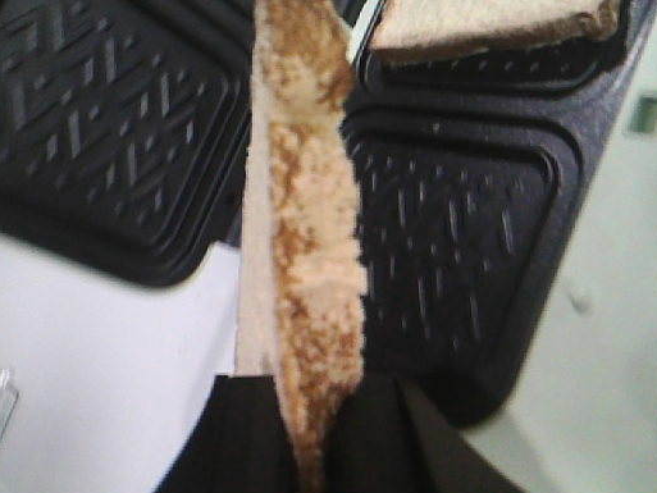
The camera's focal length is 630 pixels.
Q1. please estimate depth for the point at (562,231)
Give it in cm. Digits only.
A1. 23.5

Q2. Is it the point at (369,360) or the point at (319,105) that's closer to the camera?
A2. point at (319,105)

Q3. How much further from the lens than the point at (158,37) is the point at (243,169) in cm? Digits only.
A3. 4.3

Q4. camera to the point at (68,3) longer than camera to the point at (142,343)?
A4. No

